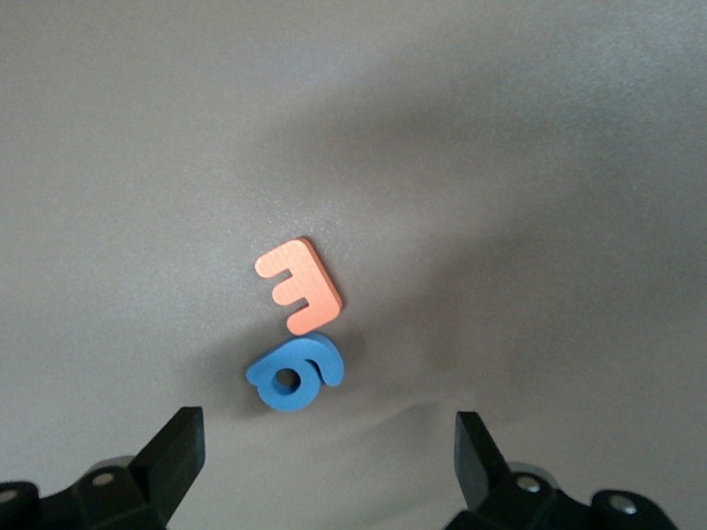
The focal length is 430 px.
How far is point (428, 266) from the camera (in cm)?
15.2
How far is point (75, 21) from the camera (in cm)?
14.7
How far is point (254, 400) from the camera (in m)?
0.17
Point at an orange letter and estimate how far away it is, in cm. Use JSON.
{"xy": [310, 284], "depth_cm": 15.0}
